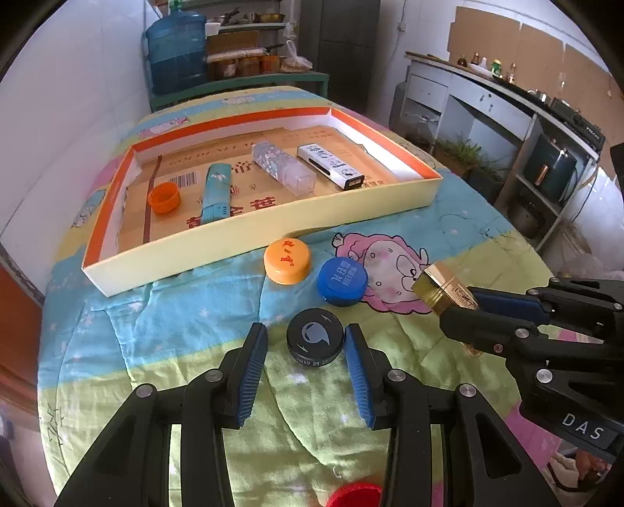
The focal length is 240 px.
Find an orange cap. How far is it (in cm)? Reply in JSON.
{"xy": [287, 257], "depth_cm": 14.7}
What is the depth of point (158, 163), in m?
0.245
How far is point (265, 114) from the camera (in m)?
0.288
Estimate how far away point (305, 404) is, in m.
0.105
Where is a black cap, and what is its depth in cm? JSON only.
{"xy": [315, 333], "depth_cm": 11.8}
